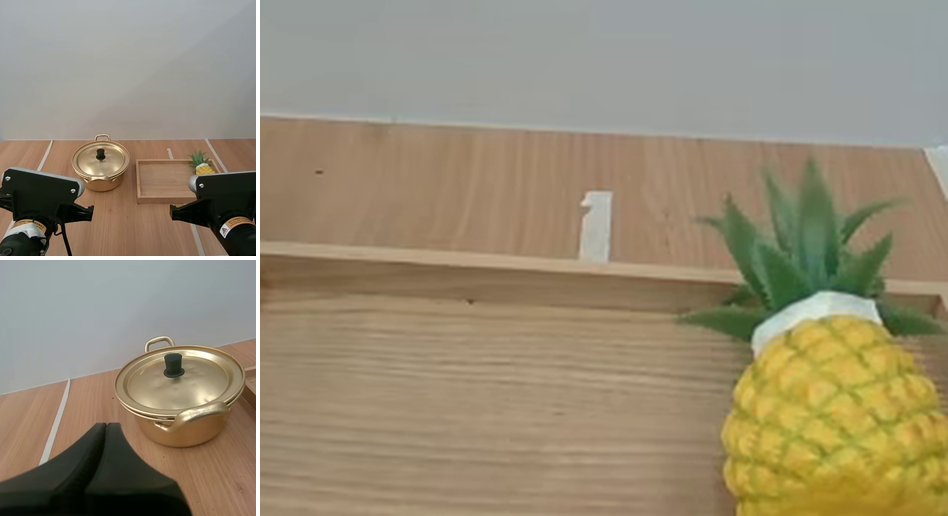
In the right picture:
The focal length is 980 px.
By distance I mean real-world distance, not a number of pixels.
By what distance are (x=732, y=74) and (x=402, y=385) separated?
241 mm

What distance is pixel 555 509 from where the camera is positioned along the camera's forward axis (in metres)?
0.272

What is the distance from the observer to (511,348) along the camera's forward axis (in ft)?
1.084

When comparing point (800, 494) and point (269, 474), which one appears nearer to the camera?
point (800, 494)

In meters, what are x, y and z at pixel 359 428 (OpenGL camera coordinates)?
(-0.075, -0.053, -0.296)

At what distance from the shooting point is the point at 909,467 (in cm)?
22.3

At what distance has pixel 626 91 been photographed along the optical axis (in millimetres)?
479

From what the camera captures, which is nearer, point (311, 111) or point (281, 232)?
point (281, 232)

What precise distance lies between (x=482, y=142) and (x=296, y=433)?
21.6 centimetres

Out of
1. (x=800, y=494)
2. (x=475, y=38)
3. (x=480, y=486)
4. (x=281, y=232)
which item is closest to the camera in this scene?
(x=800, y=494)

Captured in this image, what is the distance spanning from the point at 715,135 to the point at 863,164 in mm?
73

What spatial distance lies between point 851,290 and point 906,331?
3.0cm

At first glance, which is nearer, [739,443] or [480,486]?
[739,443]

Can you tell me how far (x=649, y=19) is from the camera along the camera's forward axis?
0.459 m

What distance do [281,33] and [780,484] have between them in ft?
1.145

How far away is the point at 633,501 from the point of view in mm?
276

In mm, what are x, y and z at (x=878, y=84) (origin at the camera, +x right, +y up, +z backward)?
(131, 83, -472)

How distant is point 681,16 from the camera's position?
45.8cm

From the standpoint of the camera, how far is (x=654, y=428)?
0.301 metres

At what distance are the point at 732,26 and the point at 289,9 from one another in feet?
0.683

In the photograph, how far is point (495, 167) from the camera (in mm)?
455

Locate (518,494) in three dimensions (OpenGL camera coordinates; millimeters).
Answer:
(-25, -68, -277)

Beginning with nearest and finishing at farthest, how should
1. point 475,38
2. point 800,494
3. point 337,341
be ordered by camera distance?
1. point 800,494
2. point 337,341
3. point 475,38
